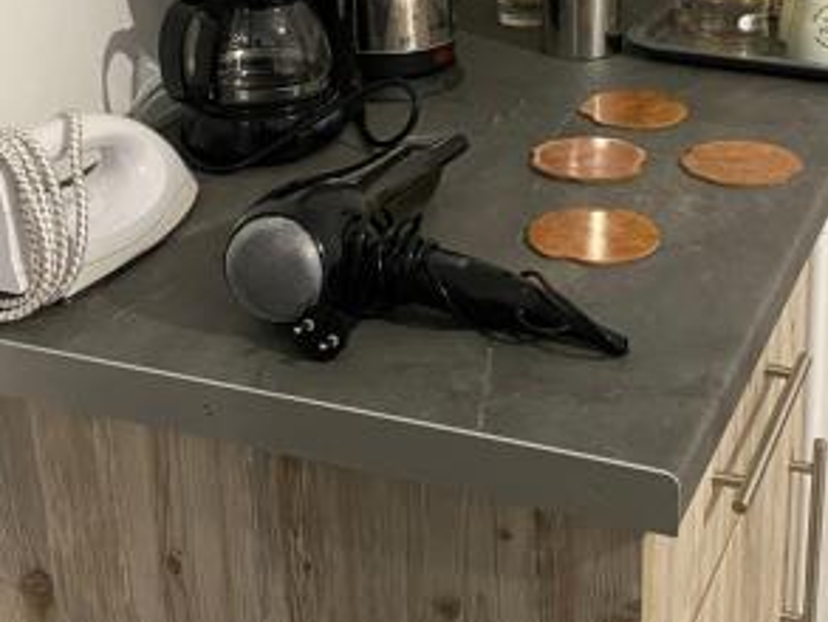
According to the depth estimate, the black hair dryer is 5.7 feet from the camera.
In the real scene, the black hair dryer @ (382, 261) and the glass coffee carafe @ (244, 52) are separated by 1.1 feet, point to point.
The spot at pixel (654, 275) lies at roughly 6.0 feet from the camera.
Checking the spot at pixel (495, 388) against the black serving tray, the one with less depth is the spot at pixel (495, 388).
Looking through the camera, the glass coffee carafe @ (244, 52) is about 6.5 feet away.
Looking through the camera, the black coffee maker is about 6.6 feet away.
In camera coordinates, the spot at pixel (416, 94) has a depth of 7.1 feet.
